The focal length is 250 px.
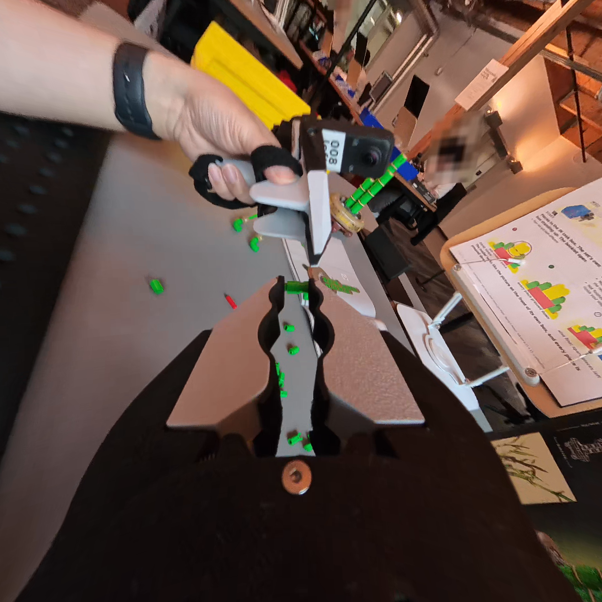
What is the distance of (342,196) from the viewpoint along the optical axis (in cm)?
55.6

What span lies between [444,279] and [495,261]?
441.8 centimetres

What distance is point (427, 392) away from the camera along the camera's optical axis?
0.071 meters

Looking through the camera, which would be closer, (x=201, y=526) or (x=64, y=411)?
(x=201, y=526)

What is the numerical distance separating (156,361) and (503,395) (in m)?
3.720

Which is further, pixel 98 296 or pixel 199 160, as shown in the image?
pixel 199 160

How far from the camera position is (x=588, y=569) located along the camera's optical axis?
8.61 inches

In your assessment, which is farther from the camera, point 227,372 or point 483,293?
point 483,293

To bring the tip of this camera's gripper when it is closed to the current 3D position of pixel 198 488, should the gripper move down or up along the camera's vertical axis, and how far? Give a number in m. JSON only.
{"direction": "down", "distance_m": 0.049}

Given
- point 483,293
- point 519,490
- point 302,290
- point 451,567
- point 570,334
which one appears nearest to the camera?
point 451,567

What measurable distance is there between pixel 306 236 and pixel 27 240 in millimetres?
187

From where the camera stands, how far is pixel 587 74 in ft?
11.432

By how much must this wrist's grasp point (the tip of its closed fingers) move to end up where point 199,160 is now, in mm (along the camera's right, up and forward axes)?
(-88, 111, 69)

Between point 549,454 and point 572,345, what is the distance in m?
0.160

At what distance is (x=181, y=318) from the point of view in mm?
226

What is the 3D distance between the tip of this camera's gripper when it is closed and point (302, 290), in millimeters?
11

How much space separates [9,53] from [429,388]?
0.320 m

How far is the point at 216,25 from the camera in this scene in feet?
1.563

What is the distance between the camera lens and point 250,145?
0.667 ft

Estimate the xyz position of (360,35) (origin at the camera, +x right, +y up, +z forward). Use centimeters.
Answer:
(62.5, 279.7, 265.9)

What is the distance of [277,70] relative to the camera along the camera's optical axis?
5.006 feet

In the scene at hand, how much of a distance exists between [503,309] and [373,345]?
16.69 inches

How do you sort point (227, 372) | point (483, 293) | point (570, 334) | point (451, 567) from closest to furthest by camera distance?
point (451, 567), point (227, 372), point (570, 334), point (483, 293)

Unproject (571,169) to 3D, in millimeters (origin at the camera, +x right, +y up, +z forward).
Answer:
(5266, 2570, 4924)

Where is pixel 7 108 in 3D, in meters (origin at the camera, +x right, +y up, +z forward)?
(-0.224, 0.147, 0.193)

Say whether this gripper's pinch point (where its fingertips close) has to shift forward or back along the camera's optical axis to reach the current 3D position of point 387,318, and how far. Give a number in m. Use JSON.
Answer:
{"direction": "forward", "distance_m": 0.334}

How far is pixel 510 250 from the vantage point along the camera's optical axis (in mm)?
427
